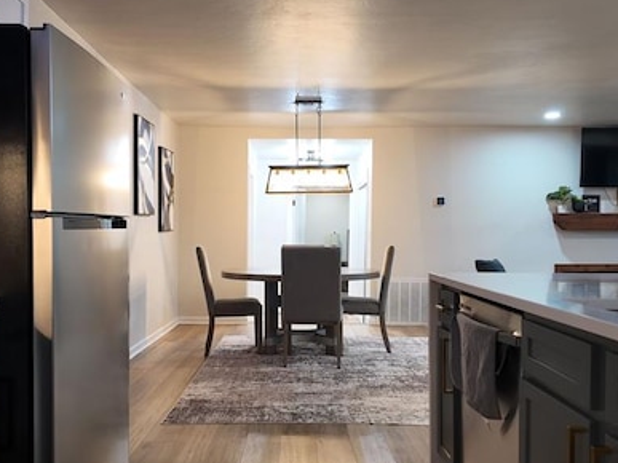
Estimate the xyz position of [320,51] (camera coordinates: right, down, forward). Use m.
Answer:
(0.07, -1.22, 3.64)

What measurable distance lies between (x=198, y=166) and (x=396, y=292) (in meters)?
2.79

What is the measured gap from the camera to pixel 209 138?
6376mm

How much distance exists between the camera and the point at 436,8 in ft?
9.64

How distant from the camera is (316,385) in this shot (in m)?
3.80

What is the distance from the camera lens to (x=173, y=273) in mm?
6111

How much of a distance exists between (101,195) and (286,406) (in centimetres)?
202

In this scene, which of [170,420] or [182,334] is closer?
[170,420]

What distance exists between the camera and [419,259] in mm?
6456

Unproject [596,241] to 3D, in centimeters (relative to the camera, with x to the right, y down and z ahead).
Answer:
(338, 12, 647)

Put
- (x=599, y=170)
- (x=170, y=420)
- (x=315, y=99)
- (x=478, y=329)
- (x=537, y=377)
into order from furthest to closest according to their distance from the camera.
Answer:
(x=599, y=170) > (x=315, y=99) > (x=170, y=420) > (x=478, y=329) > (x=537, y=377)

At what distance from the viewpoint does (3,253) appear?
146cm

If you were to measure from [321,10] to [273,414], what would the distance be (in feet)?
7.66

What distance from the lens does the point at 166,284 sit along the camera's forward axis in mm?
5817

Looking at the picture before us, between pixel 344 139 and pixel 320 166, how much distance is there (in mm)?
1528

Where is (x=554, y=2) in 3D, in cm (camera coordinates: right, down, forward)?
(129, -120, 289)

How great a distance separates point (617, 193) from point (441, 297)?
5.19 meters

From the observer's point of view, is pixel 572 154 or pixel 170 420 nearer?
pixel 170 420

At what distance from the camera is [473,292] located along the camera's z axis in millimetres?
1936

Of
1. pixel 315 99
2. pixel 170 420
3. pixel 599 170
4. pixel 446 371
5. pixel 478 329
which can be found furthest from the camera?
pixel 599 170

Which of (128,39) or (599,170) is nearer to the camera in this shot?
(128,39)

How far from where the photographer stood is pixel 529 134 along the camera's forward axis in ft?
21.2

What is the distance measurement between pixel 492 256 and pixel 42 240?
19.0 ft
